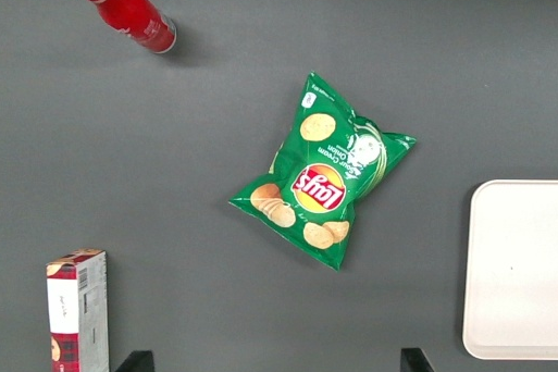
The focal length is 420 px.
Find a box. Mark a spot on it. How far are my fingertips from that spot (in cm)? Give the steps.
Where the fingertips would meet: pixel (274, 350), depth ~ 16.3 cm
Box: pixel (76, 277), depth ~ 54.8 cm
Forward = object depth - fingertip depth = 54.8 - 16.3 = 38.5 cm
Right of the fingertips ~ -28.7 cm
Down from the fingertips ~ 2.9 cm
Straight-line distance = sqrt(forward**2 + right**2 + down**2) = sqrt(38.5**2 + (-28.7)**2 + 2.9**2) = 48.1 cm
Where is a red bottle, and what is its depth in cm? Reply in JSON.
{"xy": [126, 11], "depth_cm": 45.5}
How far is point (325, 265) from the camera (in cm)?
61.5
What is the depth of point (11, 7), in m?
0.575
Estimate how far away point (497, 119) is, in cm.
58.0
